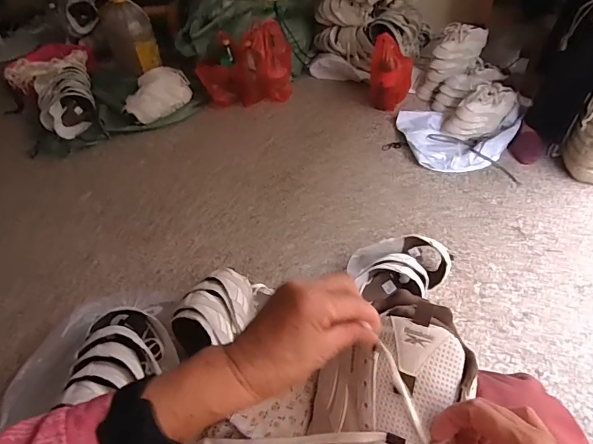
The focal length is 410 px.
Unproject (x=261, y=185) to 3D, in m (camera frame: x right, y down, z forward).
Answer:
(-0.112, -0.117, 1.321)

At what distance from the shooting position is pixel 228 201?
126.6 centimetres

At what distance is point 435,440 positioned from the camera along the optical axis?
333 millimetres

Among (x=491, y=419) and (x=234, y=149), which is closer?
(x=491, y=419)

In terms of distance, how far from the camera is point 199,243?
1154 mm

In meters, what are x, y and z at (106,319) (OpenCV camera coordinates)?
(-0.415, 0.212, 0.891)

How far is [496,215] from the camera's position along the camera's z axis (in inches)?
46.51

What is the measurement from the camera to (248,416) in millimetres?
390

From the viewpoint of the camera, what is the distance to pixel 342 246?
3.709 feet

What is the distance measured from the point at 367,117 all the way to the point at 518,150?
539 millimetres

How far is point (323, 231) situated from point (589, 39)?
0.942 metres

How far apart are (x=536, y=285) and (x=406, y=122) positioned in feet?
2.488

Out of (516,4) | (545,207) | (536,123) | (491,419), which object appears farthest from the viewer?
(516,4)

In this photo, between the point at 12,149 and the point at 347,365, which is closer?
the point at 347,365

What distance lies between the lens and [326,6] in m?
1.748

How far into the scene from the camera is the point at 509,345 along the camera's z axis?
890mm

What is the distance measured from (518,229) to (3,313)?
1.345 m

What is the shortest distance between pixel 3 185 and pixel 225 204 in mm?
716

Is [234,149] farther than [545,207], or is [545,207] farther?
[234,149]

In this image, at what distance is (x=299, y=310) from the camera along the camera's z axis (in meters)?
0.294

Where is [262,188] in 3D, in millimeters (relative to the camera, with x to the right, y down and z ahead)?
(-109, -107, 1312)

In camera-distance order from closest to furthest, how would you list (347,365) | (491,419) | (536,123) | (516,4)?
(491,419) < (347,365) < (536,123) < (516,4)

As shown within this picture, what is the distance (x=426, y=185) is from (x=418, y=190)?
0.032 m
